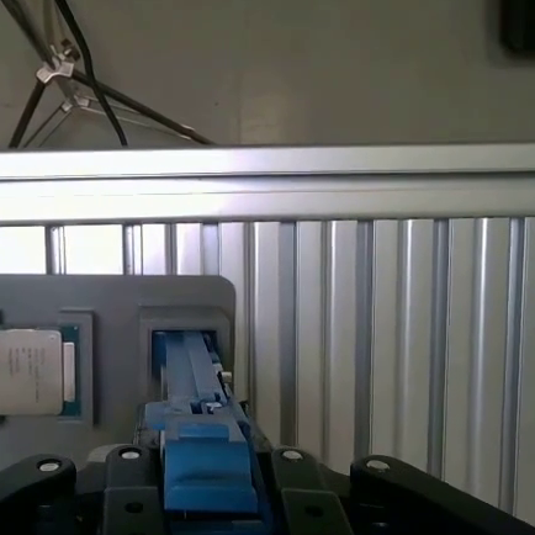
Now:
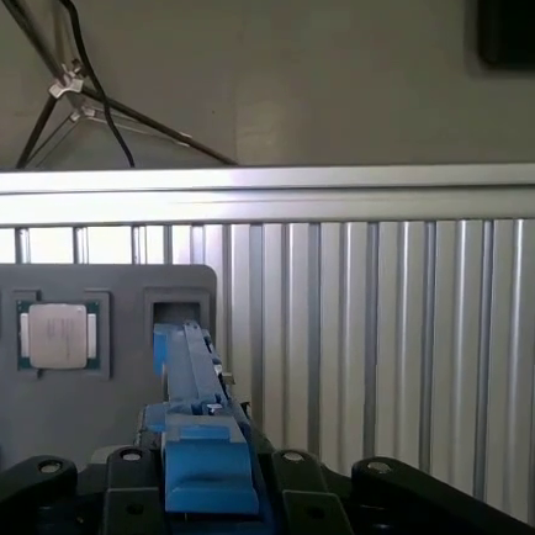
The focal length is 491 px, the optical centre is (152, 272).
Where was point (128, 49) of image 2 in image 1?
[125, 36]
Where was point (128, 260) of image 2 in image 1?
[119, 270]
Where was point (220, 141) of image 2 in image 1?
[223, 134]
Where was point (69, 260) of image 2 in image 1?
[41, 270]
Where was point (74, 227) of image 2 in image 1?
[47, 226]
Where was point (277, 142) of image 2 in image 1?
[286, 135]
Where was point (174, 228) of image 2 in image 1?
[179, 227]
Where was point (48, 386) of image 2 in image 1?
[13, 436]
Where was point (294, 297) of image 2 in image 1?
[335, 317]
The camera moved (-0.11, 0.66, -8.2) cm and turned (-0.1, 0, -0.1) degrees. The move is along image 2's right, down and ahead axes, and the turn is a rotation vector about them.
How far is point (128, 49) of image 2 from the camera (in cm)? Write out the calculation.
Match in image 1: (125, 36)
Lens distortion: small
With the camera's turn undone = (125, 36) rotated by (0.1, 0, 0.1) degrees = (125, 35)
Parallax in y = 35 - 49 = -14 px
Pixels from centre = 35 - 272 = -237 px
Depth = (focal length * move down - pixels from centre * move ahead) / parallax = (491 * 0.66 - (-237) * (-8.2)) / (-14) = (324.06 - 1943.4) / (-14) = -1619.34 / (-14) = 115.7 cm
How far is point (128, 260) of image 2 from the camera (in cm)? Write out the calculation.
Match in image 1: (119, 270)
Lens distortion: small
With the camera's turn undone = (119, 270) rotated by (0.1, 0, 0.1) degrees = (119, 269)
Parallax in x = 119 - 128 = -9 px, too small to triangulate
Estimated depth ≈ 34.0 cm
